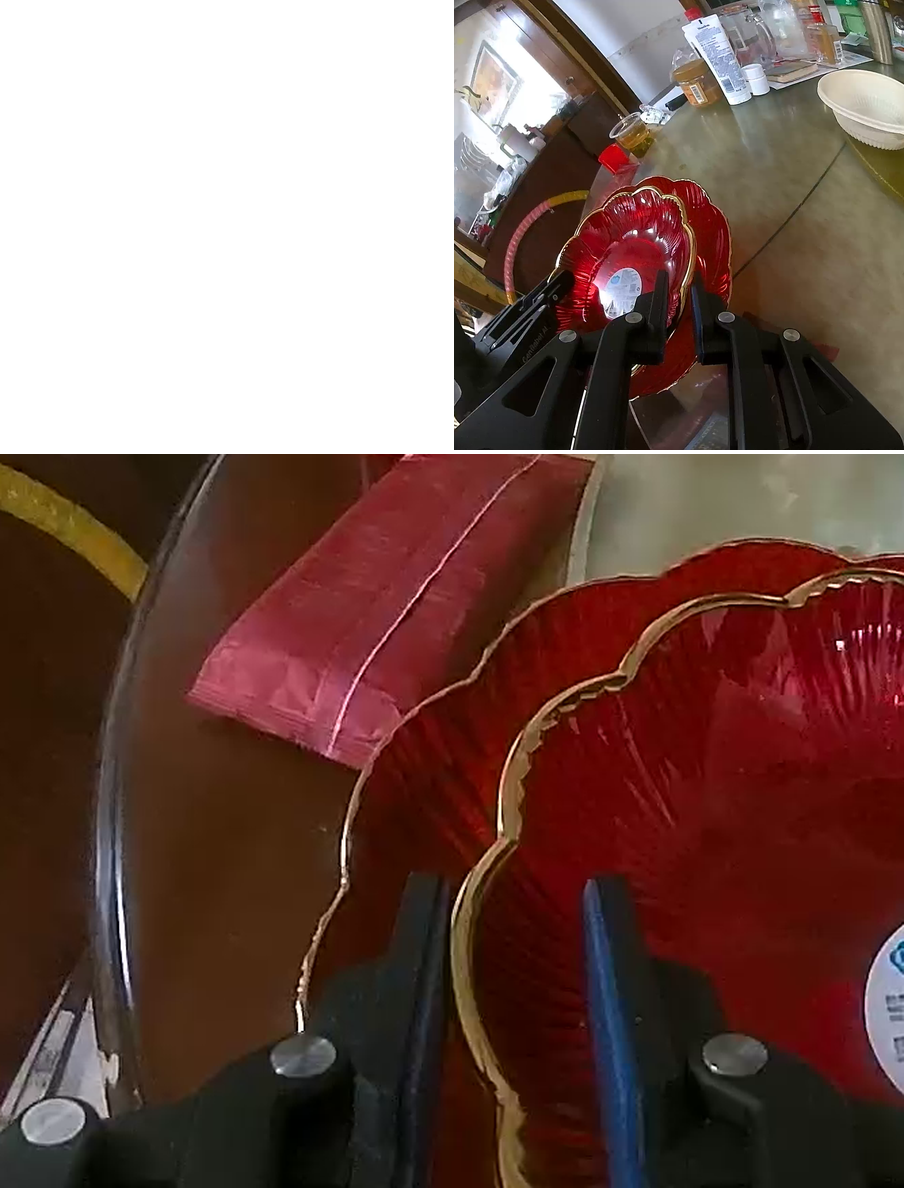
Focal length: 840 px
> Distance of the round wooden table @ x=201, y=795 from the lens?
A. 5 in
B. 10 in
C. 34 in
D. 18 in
B
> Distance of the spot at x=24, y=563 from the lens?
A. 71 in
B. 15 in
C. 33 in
C
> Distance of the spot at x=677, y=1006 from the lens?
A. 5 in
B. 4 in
B
